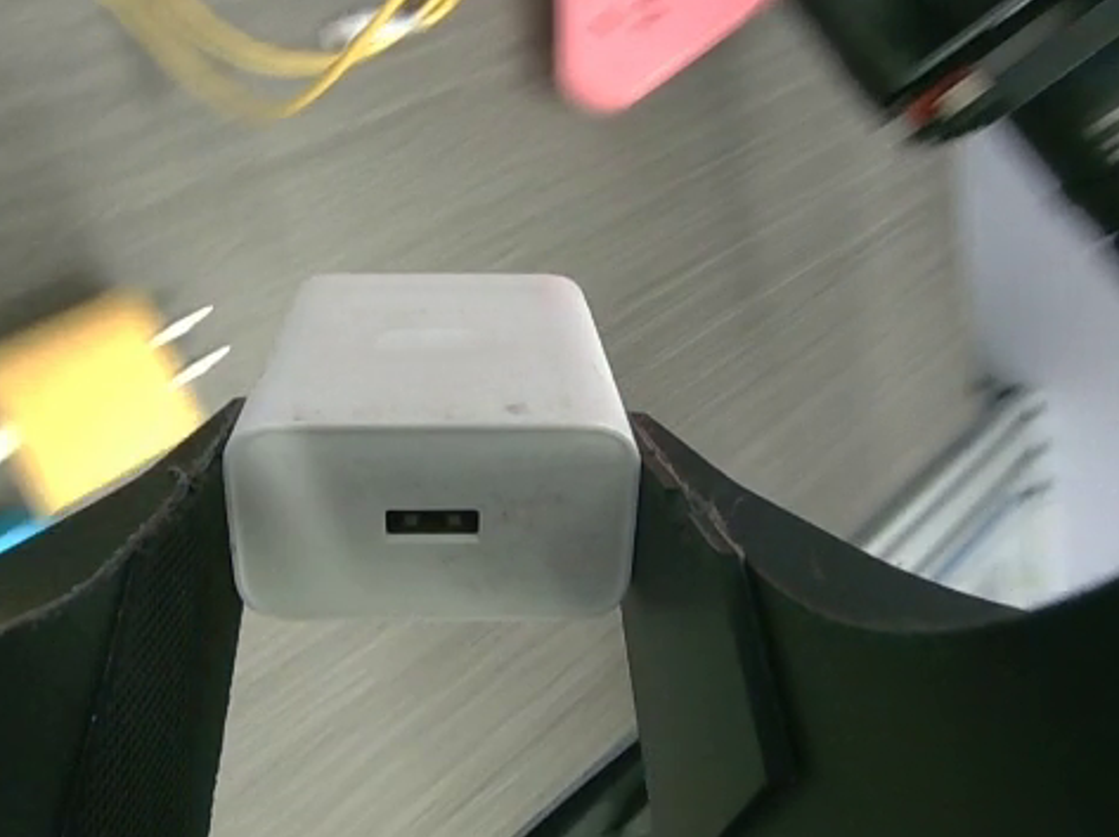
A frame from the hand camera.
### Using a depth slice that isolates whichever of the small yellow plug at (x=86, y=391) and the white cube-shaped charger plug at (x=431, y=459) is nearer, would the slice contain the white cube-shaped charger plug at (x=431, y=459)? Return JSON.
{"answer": "yes"}

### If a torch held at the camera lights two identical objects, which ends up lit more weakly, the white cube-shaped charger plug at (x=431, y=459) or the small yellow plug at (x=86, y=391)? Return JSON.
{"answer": "the small yellow plug"}

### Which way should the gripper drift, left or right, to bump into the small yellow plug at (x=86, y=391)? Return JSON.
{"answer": "left"}

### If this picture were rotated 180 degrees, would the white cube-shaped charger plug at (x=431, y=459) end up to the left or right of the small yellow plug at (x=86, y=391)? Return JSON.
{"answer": "left"}

